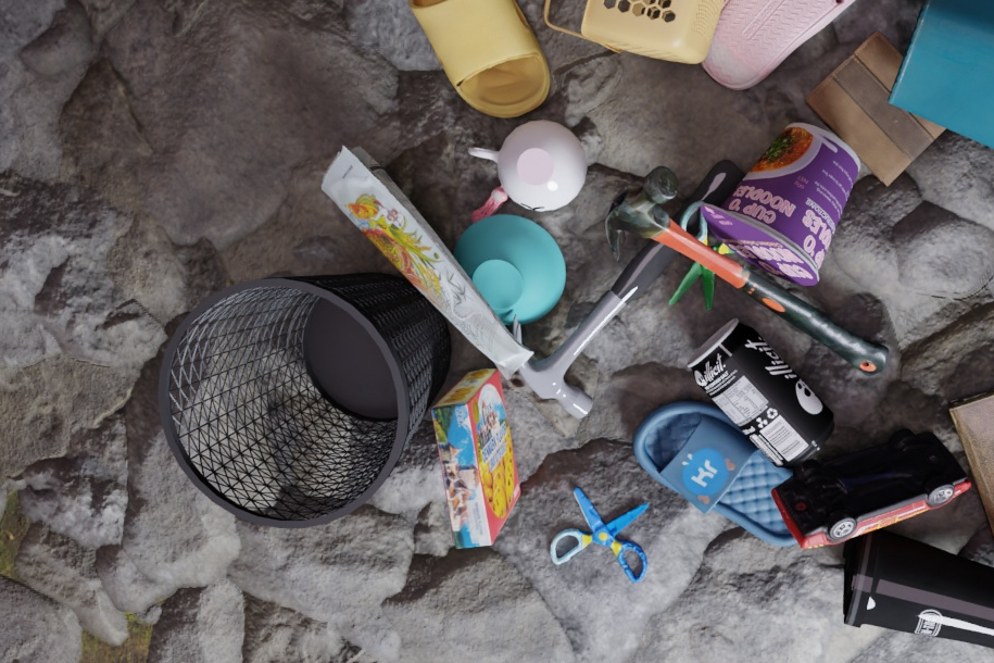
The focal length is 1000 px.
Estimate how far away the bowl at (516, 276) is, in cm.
102.3
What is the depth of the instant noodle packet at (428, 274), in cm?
99.5
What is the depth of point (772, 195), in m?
0.897
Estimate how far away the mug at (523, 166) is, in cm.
100.0
